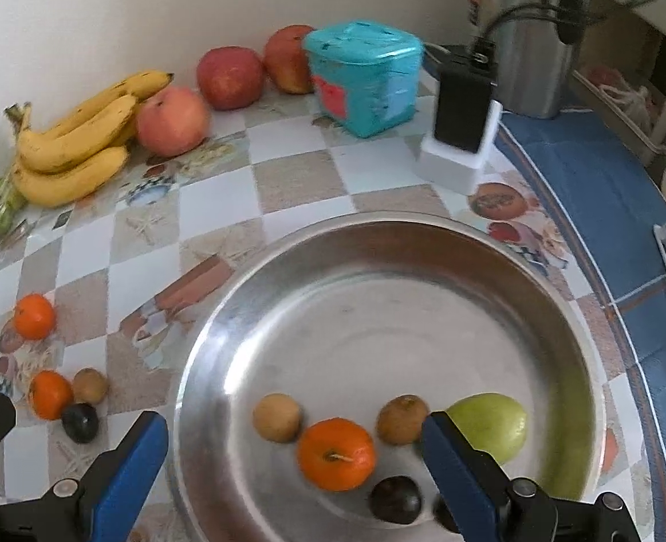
If I'm looking through this camera, how far away is the spot at (390, 195)? In cm, please.
26.1
distance from camera to the spot at (138, 481)? In cm, please.
7.4
Now determine: the spot at (544, 292) or the spot at (361, 164), which is farther from the camera?
spot at (361, 164)
Need the farther of the spot at (212, 151) and the spot at (141, 352) from the camera.
spot at (212, 151)
For this image, is the spot at (280, 174) less than 40 cm away from the camera? Reply YES or NO.
YES
